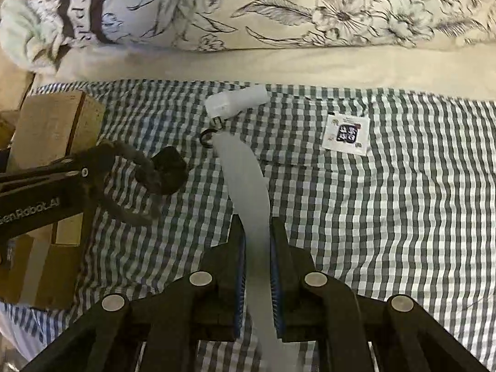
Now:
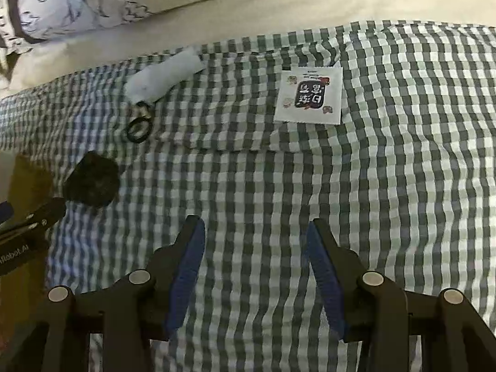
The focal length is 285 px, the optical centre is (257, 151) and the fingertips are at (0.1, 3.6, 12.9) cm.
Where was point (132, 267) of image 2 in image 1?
[191, 246]
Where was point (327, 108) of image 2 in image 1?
[358, 144]
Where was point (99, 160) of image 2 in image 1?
[175, 156]
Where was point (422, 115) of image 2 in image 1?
[418, 156]
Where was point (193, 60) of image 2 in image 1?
[264, 94]
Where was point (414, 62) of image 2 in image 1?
[417, 121]
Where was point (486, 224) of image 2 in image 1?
[458, 233]
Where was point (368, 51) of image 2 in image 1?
[387, 109]
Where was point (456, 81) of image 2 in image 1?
[444, 136]
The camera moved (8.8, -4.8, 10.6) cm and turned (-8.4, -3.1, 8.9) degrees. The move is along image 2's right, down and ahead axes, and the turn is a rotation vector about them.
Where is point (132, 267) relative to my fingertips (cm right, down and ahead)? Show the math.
Match in image 1: (191, 246)
Lens distortion: too large to triangulate
Depth by eye ≈ 28.1 cm
Right of the camera ≈ -14.1 cm
Down from the camera ≈ 13.2 cm
From the fingertips = (right, down, depth) − fingertips = (-14.1, 13.2, 28.1) − (0.1, 3.6, 12.9) = (-14.2, 9.6, 15.2) cm
Is that point where the fingertips would close? no
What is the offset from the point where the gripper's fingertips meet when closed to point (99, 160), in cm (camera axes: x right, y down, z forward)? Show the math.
Match in image 1: (175, 156)
Lens distortion: too large to triangulate
Depth by eye ≈ 30.9 cm
Right of the camera ≈ -19.2 cm
Down from the camera ≈ 1.1 cm
From the fingertips = (right, down, depth) − fingertips = (-19.2, 1.1, 30.9) − (0.1, 3.6, 12.9) = (-19.3, -2.5, 18.0) cm
Is that point where the fingertips would close? no
